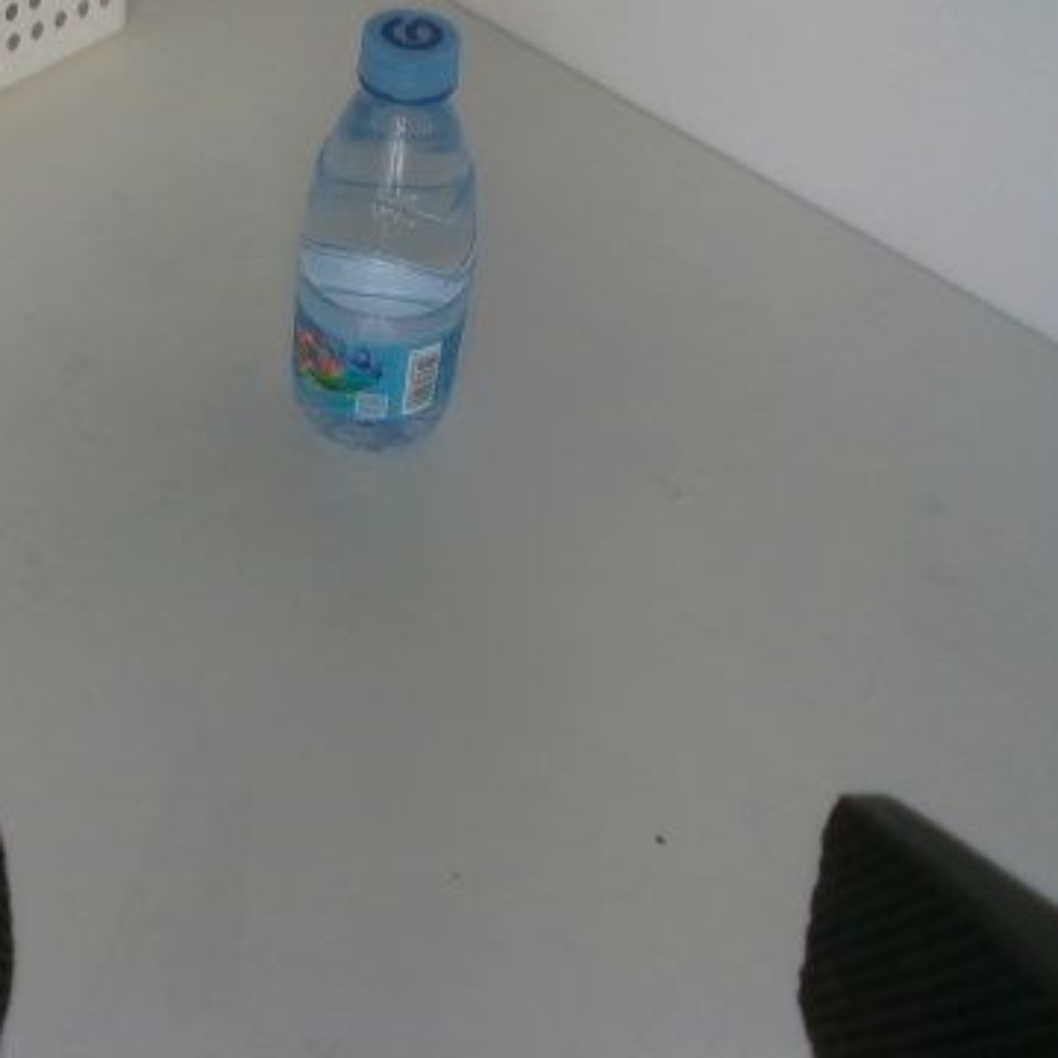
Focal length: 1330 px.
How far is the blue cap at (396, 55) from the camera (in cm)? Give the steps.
Real size: about 3.1 cm
Opposite edges: (362, 55), (459, 55)
Size in the image = 459 - 362 = 97 px
Depth = focal length * real size / size in the image = 1330 * 3.1 / 97 = 42.5 cm
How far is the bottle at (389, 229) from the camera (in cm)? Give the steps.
Real size: about 5.8 cm
Opposite edges: (307, 223), (474, 236)
Size in the image = sqrt((474 - 307)^2 + (236 - 223)^2) = 168 px
Depth = focal length * real size / size in the image = 1330 * 5.8 / 168 = 45.9 cm
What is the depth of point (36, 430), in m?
0.526
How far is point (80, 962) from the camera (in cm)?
39.0
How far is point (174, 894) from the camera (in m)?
0.405
